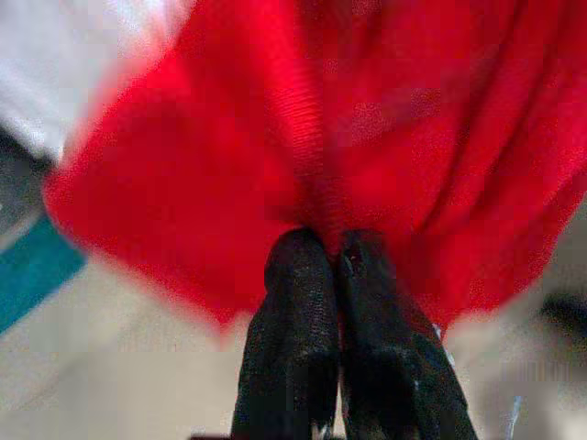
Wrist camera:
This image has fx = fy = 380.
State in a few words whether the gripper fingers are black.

Yes, they are black.

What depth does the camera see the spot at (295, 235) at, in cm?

7.8 cm.

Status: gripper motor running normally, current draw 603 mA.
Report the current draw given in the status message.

The gripper motor's current draw is 603 mA.

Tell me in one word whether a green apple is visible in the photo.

No

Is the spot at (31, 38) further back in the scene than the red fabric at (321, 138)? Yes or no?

Yes.

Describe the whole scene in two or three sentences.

Two black gripper fingers reach up from the bottom of the view and meet at a piece of bright red, ribbed-looking fabric. Behind it is a pale surface, with something white at the upper left and a teal strip at the left edge. The image is blurry, especially around the edges of the cloth.

